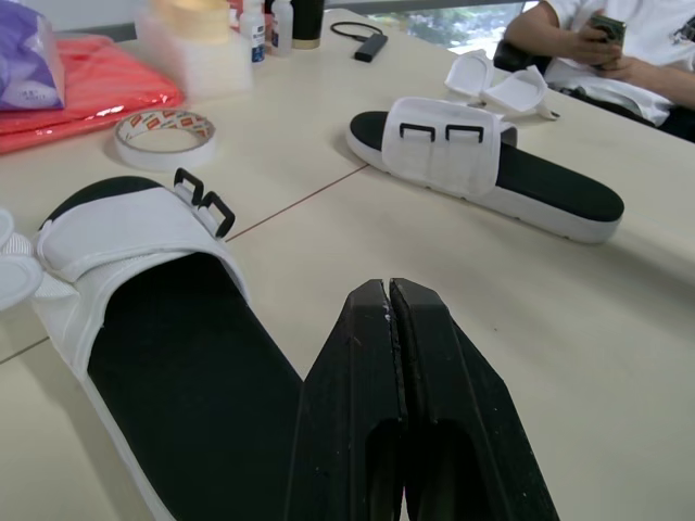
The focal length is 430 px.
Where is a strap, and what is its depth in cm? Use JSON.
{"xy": [440, 145], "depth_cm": 36.4}
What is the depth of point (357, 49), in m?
0.644
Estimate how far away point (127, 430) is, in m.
0.186
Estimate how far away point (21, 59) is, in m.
0.325
